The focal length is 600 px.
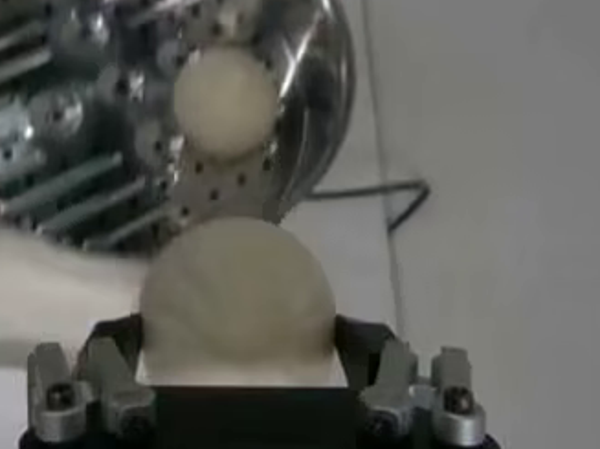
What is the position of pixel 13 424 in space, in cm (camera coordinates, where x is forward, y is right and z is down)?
(43.8, -21.8, 15.3)

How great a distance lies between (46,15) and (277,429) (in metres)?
0.37

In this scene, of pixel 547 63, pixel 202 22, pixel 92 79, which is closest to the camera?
pixel 92 79

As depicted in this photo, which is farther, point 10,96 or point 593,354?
point 593,354

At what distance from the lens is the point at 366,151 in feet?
2.17

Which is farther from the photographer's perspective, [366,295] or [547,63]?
[547,63]

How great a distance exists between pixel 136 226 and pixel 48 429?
25.8 cm

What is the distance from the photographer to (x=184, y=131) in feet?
1.34

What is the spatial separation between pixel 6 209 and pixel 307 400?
0.895 feet

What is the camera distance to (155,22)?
1.448 feet

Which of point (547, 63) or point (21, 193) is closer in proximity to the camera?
point (21, 193)

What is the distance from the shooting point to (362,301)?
0.60 metres

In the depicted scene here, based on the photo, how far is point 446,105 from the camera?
724 millimetres

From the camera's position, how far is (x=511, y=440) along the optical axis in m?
0.61

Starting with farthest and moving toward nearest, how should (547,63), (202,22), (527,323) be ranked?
(547,63) > (527,323) > (202,22)

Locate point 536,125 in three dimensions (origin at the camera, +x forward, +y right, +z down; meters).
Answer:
(0.766, 0.281, -0.121)

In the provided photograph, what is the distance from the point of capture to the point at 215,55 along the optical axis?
400 mm

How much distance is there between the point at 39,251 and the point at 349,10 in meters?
0.54

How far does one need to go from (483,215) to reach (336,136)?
36.0cm

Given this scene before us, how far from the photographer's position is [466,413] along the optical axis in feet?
0.53

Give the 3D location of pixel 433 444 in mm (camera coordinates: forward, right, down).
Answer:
(162, 33, 55)

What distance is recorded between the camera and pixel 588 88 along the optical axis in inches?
32.41

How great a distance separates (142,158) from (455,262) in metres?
0.38
